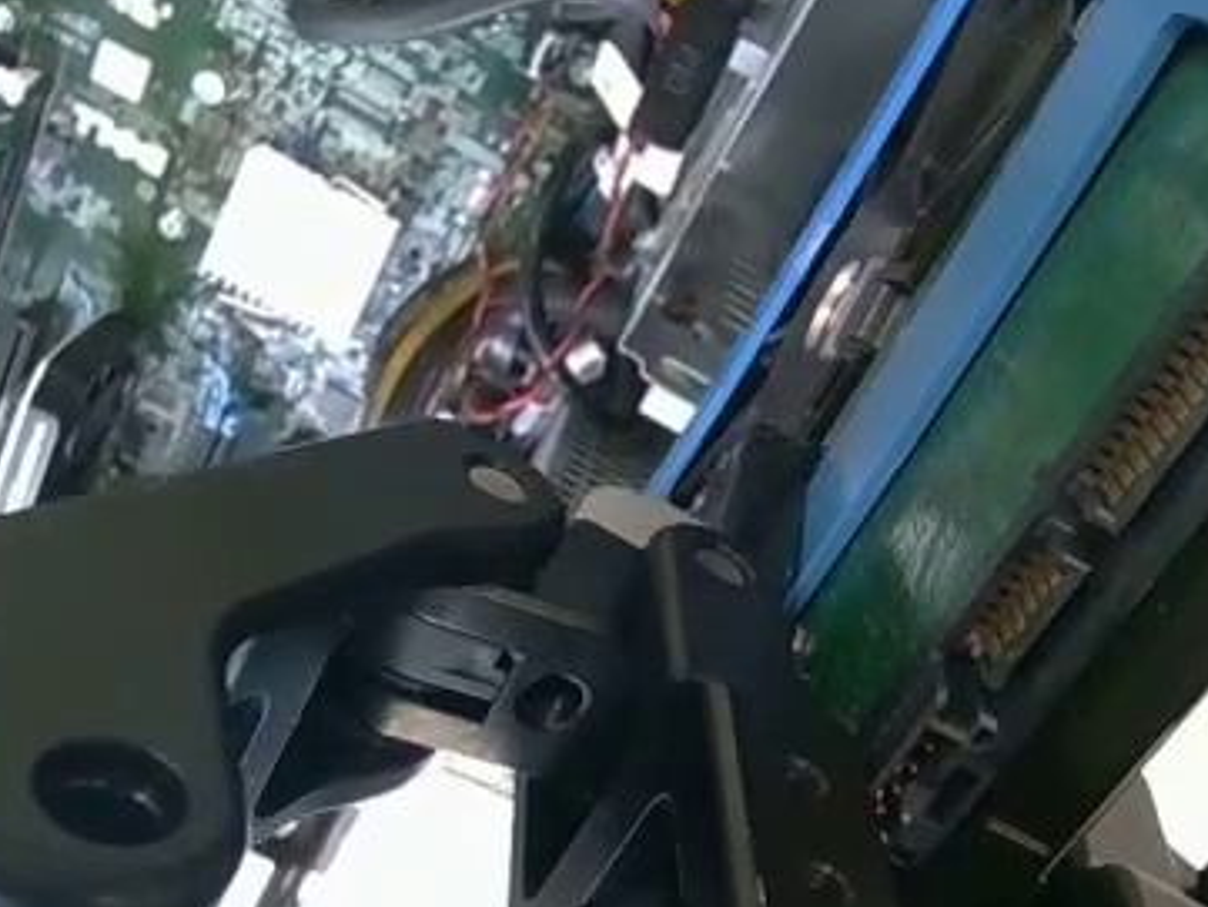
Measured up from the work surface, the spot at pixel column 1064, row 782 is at 30.1 cm.
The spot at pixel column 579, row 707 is 29.5 cm above the work surface.
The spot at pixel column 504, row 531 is 28.8 cm above the work surface.
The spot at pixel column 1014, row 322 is 27.1 cm above the work surface.
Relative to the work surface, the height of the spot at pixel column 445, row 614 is 29.5 cm.
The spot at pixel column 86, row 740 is 32.7 cm above the work surface.
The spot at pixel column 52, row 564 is 31.3 cm above the work surface.
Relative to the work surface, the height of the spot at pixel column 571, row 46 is 0.0 cm.
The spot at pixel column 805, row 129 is 13.2 cm above the work surface.
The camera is 38.3 cm above the work surface.
